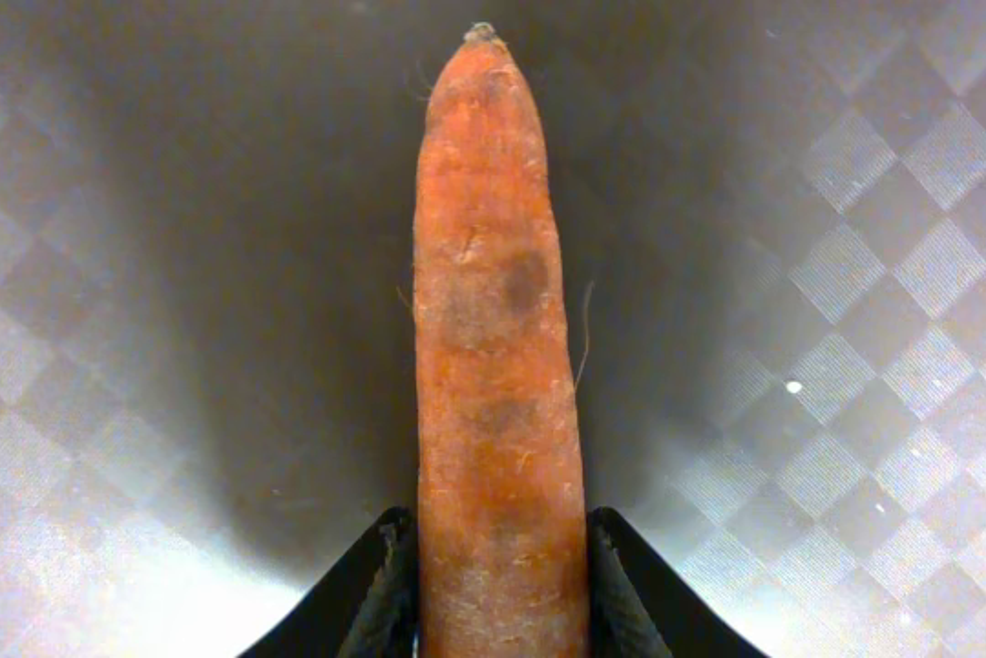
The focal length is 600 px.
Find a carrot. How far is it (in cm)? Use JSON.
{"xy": [503, 523], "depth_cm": 7.6}
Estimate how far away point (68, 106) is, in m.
0.086
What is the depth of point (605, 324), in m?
0.097
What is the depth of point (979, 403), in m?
0.103
